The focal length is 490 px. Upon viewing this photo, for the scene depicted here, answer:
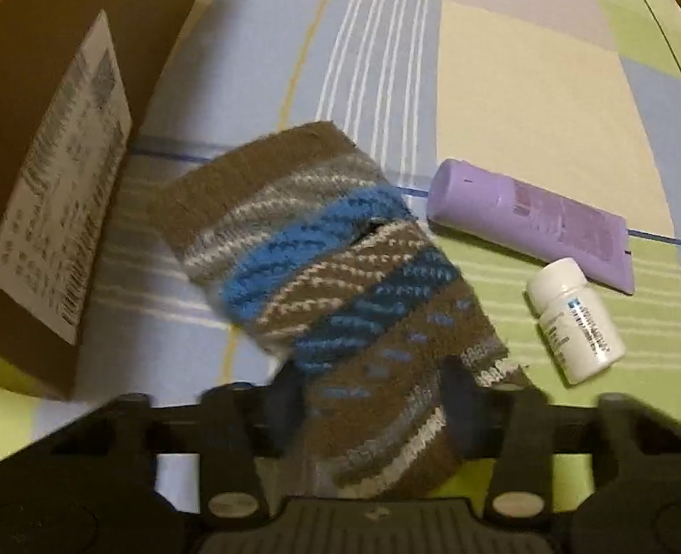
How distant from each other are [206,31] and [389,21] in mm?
113

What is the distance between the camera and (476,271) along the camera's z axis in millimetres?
202

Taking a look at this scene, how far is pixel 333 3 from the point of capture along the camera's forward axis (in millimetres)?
274

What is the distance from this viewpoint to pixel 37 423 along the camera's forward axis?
0.487 ft

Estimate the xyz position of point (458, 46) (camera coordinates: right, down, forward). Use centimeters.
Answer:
(7.2, -14.3, 27.1)

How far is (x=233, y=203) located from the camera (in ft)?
0.527

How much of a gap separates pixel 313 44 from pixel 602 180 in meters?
0.181

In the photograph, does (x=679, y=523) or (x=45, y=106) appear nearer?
(x=679, y=523)

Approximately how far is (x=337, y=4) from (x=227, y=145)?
13.7 cm

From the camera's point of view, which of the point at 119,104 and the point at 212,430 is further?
the point at 119,104

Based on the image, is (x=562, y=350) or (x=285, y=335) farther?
(x=562, y=350)

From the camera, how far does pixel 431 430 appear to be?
0.140 meters

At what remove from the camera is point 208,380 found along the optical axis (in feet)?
0.550

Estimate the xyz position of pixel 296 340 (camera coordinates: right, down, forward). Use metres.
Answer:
(-0.014, 0.019, 0.147)

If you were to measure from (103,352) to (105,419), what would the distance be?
9.2 cm

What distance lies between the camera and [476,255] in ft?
0.676

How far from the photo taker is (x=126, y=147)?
8.03 inches

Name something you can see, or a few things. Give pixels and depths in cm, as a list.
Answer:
- white printed label (31, 186): 11.4 cm
- lilac plastic tube (526, 219): 19.2 cm
- blue-printed label (575, 320): 17.1 cm
